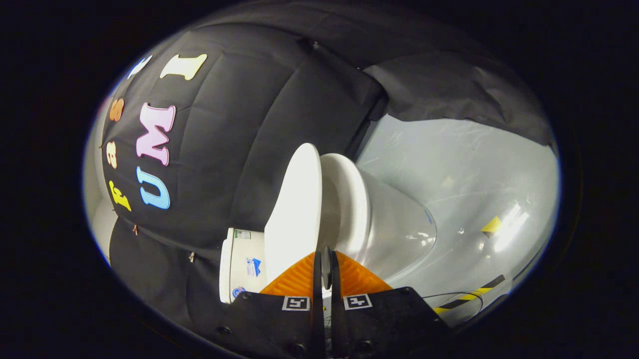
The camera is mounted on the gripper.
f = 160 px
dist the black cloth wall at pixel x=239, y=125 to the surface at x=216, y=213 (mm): 685
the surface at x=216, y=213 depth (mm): 888
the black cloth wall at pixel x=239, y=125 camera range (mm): 651
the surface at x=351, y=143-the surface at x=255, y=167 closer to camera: surface at x=255, y=167
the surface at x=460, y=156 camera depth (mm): 437
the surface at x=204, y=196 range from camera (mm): 786
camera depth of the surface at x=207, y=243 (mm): 995
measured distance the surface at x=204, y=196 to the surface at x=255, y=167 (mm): 417
